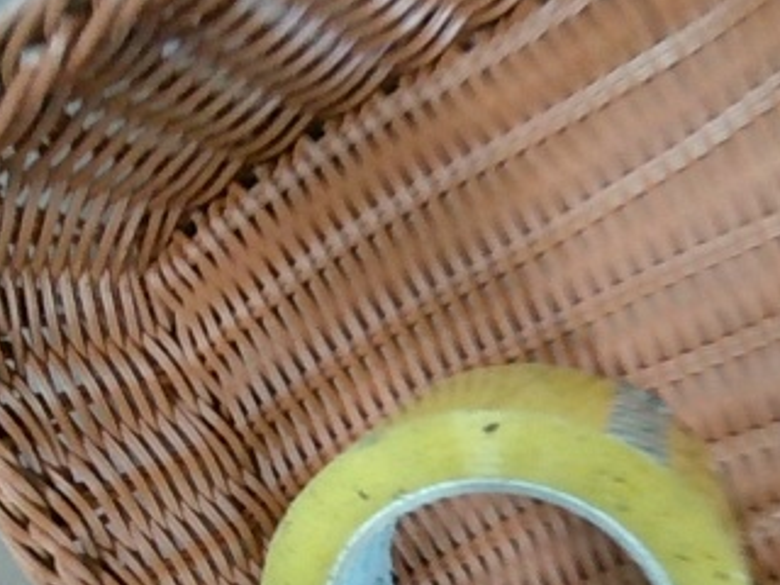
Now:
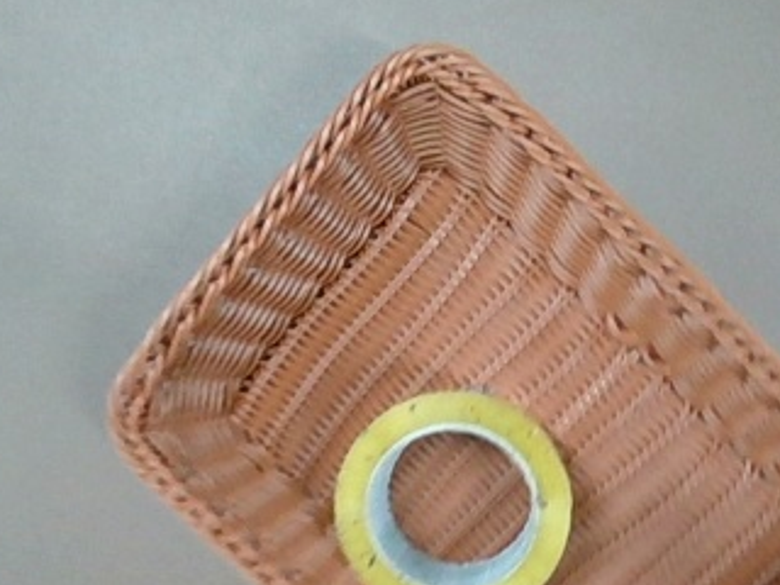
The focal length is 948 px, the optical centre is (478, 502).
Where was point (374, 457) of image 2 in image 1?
[377, 495]
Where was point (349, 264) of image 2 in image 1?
[469, 42]
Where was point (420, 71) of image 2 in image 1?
out of view
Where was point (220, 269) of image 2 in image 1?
out of view
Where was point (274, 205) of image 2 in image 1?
out of view
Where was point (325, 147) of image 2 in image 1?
out of view
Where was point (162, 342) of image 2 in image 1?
out of view
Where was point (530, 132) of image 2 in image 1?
out of view
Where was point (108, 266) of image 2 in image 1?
out of view
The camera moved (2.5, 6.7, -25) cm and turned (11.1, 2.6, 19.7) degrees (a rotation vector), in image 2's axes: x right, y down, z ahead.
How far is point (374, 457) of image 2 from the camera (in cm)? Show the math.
Same point in image 1: (377, 495)
Lens distortion: small
With the camera's turn undone = (377, 495) rotated by (-11.1, -2.6, -19.7) degrees = (367, 721)
Shift in y = 721 - 457 = 264 px
Pixels from centre = 721 - 502 = 219 px
Depth = (focal length * move down - pixels from centre * move ahead) / shift = (948 * 6.7 - 219 * (-25)) / 264 = (6351.6 - (-5475)) / 264 = 11826.6 / 264 = 44.8 cm
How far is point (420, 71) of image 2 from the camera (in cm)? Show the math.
Same point in image 1: out of view, so can't triangulate
Estimated depth ≈ 41.0 cm
